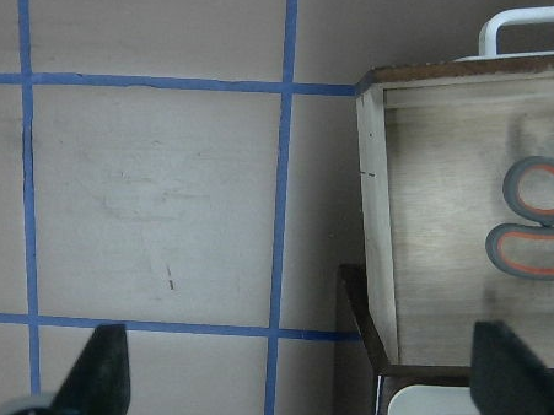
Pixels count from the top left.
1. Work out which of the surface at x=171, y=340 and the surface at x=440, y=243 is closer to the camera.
the surface at x=440, y=243
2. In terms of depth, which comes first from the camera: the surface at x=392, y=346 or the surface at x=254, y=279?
the surface at x=392, y=346
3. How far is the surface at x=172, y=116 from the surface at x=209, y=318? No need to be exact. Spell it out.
twenty centimetres
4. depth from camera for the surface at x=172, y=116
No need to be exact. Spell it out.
fifty-three centimetres
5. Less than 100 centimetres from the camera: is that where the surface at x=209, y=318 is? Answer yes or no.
yes
